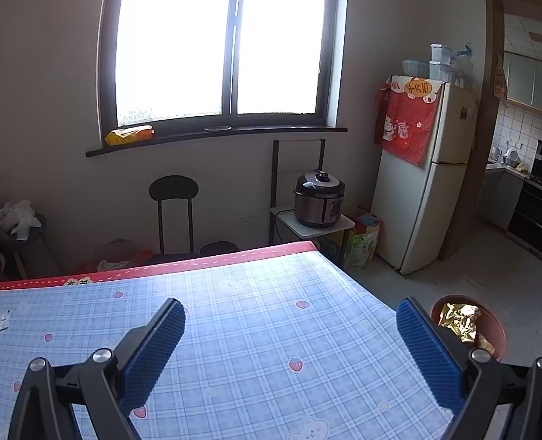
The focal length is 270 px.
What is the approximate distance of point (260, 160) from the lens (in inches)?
60.34

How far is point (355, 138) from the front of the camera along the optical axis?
1749 millimetres

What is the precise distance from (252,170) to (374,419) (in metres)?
1.40

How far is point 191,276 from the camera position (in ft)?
2.11

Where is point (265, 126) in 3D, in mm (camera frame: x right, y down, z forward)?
(-38, -563, 1534)

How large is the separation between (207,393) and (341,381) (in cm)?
23.4

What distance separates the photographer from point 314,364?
43.0cm

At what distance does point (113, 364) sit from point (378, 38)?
80.94 inches

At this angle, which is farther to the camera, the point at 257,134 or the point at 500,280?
the point at 500,280

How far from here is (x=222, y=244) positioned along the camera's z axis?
5.216 feet

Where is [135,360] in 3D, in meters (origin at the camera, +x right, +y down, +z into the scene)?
(-0.045, 0.045, 0.069)

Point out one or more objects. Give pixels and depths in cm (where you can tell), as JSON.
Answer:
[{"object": "black chair", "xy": [174, 210], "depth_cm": 139.9}, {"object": "small white scrap", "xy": [3, 323]}, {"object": "blue checked tablecloth", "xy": [248, 339], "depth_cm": 48.1}]

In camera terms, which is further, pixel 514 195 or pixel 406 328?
pixel 514 195

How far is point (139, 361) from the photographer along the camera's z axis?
0.07m

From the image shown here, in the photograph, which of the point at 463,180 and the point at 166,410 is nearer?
the point at 166,410

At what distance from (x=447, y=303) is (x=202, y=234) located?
1345mm

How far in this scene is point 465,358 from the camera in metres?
0.06

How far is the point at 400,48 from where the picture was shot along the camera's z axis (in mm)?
1521
